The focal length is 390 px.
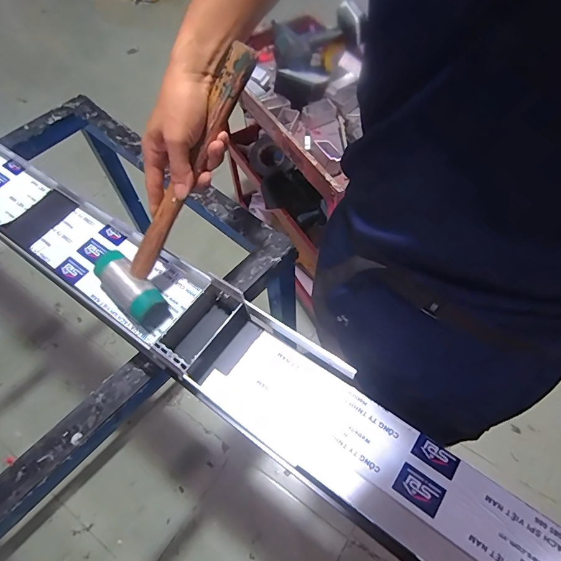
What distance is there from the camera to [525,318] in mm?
293

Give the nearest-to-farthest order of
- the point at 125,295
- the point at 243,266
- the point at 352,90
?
the point at 125,295 < the point at 243,266 < the point at 352,90

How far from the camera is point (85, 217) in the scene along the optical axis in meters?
0.59

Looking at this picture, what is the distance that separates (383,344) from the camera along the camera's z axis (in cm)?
42.1

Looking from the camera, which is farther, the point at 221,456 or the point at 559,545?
the point at 221,456

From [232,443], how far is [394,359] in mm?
960

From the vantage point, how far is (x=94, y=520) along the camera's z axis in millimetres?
1144

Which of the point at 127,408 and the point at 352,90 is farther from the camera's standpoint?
the point at 352,90

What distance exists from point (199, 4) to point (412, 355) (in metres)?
0.41

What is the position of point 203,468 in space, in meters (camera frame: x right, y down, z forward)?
(-0.238, 0.579, 1.207)

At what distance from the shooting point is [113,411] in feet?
1.63

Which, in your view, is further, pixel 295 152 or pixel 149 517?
pixel 149 517

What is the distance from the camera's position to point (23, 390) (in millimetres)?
1353

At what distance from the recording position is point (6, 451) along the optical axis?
126.7 cm

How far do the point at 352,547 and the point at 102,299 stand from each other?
1.01 metres

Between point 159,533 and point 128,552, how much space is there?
0.310 feet

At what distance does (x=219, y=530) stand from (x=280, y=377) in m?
0.91

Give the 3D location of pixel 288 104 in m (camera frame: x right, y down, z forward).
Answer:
(0.020, -0.455, 1.015)

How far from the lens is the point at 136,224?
3.526 feet

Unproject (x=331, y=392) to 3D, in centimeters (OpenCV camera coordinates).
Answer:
(5.8, 12.6, 44.0)

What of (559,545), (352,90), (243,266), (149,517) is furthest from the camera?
(149,517)

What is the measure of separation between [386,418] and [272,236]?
321mm

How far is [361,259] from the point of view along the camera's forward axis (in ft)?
1.16
